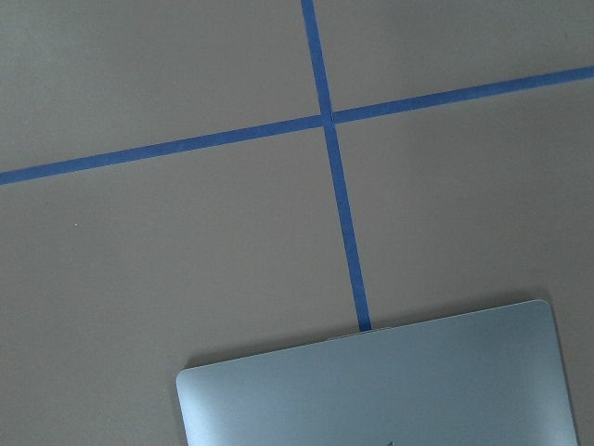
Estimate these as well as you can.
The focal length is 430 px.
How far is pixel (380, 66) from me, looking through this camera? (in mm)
Approximately 363 millimetres.

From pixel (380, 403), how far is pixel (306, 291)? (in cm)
Just about 11.1 centimetres.

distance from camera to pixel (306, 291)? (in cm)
I'd say 36.5 centimetres.

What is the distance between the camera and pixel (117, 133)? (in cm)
Pixel (117, 133) sits about 36.8 centimetres away.

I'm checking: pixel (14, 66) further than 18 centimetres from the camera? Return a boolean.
True

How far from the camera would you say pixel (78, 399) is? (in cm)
Roughly 37.0 centimetres.

